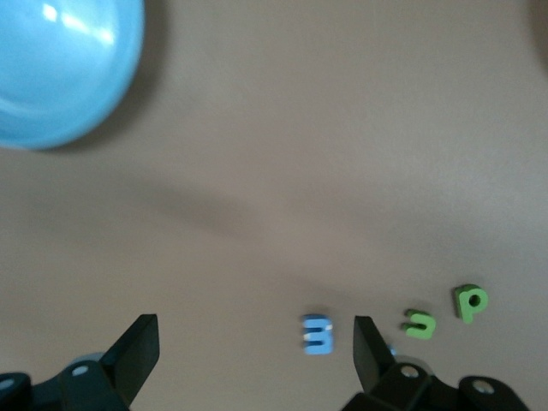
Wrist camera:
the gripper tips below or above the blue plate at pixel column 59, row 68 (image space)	Below.
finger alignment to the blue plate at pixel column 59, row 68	Left: 6 inches, up: 6 inches.
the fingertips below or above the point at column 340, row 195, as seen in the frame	Below.
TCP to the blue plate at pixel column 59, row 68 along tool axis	4 inches.
